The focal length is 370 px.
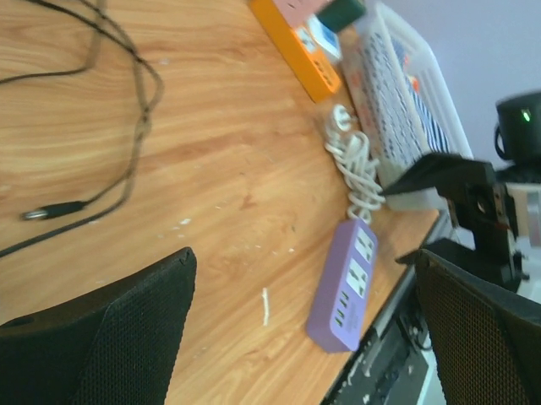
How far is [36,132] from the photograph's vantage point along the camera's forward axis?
0.812ft

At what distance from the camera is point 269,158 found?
406 millimetres

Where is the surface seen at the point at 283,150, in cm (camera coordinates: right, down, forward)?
(1.6, -6.1, 43.0)

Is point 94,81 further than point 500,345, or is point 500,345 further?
point 94,81

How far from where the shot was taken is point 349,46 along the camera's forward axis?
2.049 feet

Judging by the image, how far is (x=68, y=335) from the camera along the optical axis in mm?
73

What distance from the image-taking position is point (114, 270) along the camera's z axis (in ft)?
0.832

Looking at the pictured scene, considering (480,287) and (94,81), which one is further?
(94,81)

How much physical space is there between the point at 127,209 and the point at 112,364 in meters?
0.199

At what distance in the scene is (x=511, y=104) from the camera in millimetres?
354

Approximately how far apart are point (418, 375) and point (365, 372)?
126 mm

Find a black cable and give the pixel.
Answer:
(145, 116)

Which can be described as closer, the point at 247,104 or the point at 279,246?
the point at 279,246

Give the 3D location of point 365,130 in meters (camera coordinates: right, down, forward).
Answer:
(0.155, -0.118, 0.584)

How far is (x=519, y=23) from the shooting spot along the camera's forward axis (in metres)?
0.622

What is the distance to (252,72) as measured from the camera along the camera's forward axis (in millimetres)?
434

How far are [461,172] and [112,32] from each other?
34.5 cm

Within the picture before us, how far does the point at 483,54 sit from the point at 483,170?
46.9cm
